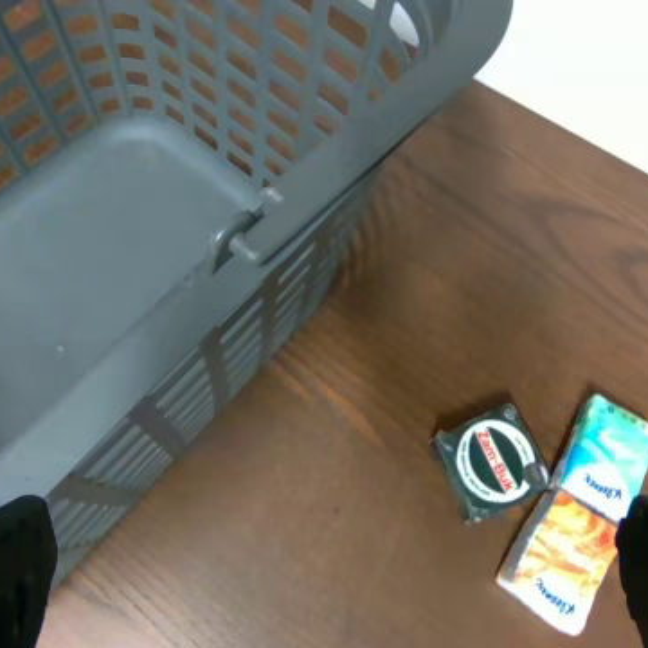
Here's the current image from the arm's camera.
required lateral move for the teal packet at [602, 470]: Right
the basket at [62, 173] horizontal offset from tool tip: 20.9 cm to the left
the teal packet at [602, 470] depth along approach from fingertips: 24.3 cm
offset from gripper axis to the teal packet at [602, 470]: 18.4 cm to the right; 19.2 cm down
